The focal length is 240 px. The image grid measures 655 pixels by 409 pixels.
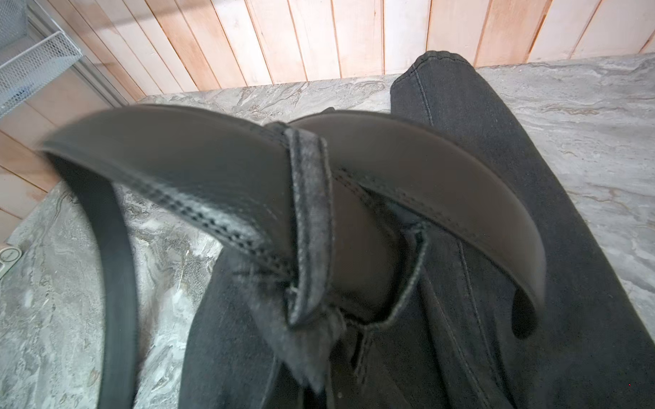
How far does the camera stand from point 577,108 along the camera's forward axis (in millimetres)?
297

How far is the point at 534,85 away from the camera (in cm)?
33.1

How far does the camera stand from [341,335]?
0.069 m

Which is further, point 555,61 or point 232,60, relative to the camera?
point 232,60

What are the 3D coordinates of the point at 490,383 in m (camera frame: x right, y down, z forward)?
(0.115, 0.118, 0.179)

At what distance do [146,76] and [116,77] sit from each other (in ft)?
0.344

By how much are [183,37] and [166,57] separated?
3.31 inches

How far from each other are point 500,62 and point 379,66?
17.7 centimetres

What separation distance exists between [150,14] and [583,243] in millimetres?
716

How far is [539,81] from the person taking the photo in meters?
0.333

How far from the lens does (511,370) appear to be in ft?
0.592

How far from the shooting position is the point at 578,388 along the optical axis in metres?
0.172

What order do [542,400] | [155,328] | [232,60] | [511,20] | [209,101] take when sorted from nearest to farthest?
[542,400], [155,328], [511,20], [232,60], [209,101]

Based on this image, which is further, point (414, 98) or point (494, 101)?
point (414, 98)

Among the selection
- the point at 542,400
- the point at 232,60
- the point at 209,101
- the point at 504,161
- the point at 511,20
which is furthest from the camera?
the point at 209,101

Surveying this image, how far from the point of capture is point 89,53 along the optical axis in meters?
0.557

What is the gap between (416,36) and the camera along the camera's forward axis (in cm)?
36.7

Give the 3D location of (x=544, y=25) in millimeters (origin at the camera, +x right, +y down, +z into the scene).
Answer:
(282, -218, 322)

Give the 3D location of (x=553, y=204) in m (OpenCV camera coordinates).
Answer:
(0.202, 0.000, 0.225)

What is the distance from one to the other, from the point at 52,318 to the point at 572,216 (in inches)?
24.07

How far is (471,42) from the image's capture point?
0.355 meters

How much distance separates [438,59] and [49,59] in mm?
745

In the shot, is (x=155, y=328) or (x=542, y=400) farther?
(x=155, y=328)
